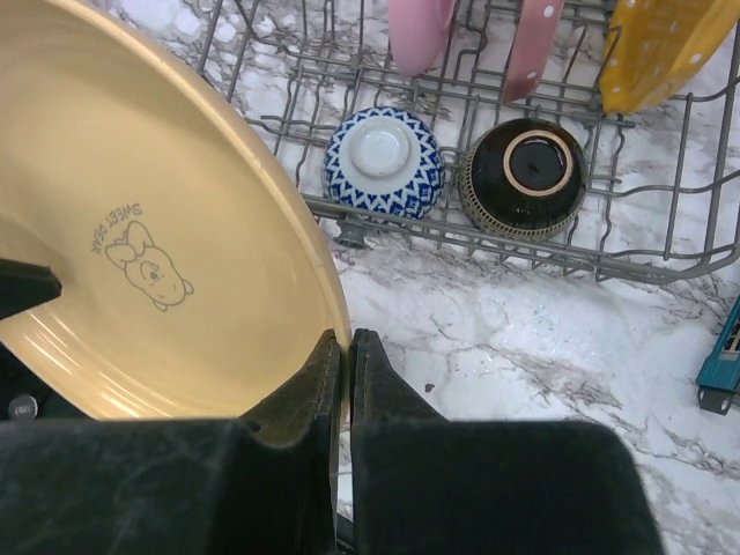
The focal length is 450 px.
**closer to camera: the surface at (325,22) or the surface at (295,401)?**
The surface at (295,401)

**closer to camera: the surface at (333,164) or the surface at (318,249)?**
The surface at (318,249)

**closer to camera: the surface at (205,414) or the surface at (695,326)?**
The surface at (205,414)

